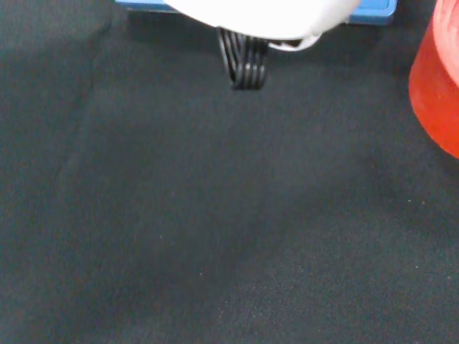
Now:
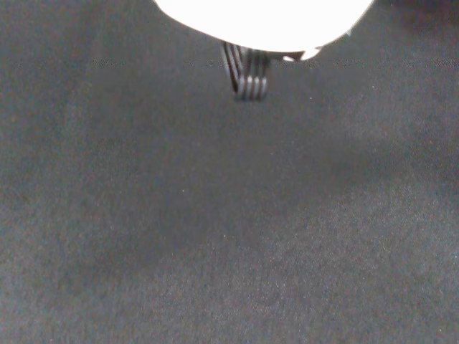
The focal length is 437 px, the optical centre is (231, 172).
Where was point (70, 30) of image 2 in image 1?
[60, 115]
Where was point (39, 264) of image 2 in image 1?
[29, 322]
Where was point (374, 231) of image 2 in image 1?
[337, 252]
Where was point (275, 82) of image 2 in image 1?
[233, 134]
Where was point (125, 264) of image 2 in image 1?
[108, 313]
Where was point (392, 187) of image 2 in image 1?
[346, 210]
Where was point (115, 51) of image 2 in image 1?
[98, 127]
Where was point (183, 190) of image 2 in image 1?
[159, 236]
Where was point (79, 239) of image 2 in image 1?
[66, 293]
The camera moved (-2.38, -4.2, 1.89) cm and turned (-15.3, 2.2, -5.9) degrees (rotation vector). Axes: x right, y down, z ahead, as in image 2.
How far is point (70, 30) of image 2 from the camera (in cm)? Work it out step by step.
Same point in image 1: (60, 115)
Lens distortion: small
With the camera's turn undone = (60, 115) rotated by (15.3, -2.2, 5.9) degrees = (39, -34)
Shift in y = -34 - 30 = -64 px
Pixels from centre = -34 - 172 = -206 px
Depth = (focal length * move down - pixels from centre * move ahead) / shift = (437 * (-4.2) - (-206) * 1.89) / (-64) = (-1835.4 - (-389.34)) / (-64) = -1446.06 / (-64) = 22.6 cm
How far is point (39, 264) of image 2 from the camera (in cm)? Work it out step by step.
Same point in image 1: (29, 322)
Lens distortion: small
With the camera's turn undone = (29, 322) rotated by (15.3, -2.2, 5.9) degrees = (10, 180)
Shift in y = 180 - 264 = -84 px
Pixels from centre = 180 - 172 = 8 px
Depth = (focal length * move down - pixels from centre * move ahead) / shift = (437 * (-4.2) - 8 * 1.89) / (-84) = (-1835.4 - 15.12) / (-84) = -1850.52 / (-84) = 22.0 cm
